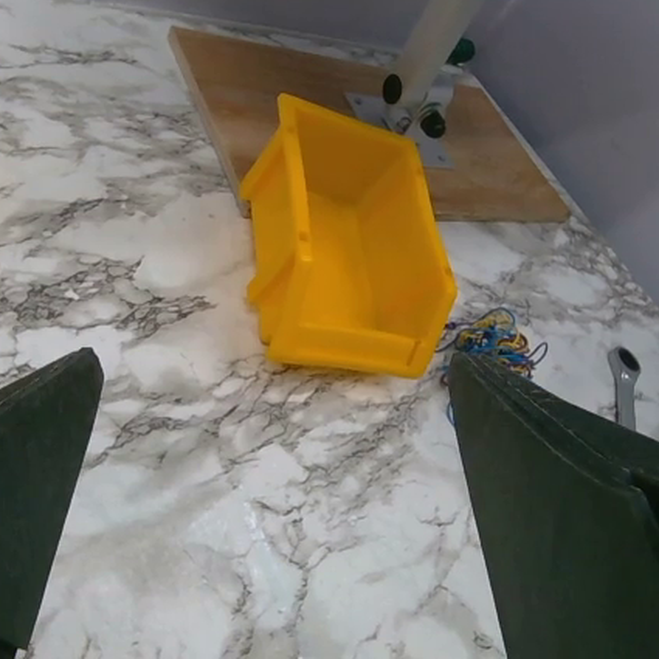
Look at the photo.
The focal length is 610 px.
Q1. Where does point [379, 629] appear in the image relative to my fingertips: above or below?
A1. below

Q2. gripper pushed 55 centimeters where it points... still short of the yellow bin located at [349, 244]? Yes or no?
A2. no

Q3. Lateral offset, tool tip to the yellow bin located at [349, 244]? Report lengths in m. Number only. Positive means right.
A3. 0.044

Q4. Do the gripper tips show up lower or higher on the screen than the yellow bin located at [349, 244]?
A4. lower

